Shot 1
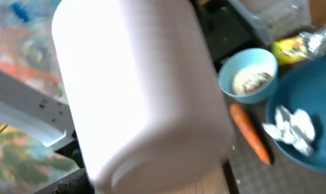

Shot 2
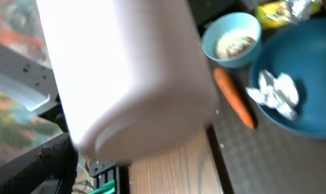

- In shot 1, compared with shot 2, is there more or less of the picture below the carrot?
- Less.
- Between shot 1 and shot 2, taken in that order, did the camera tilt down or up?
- Down.
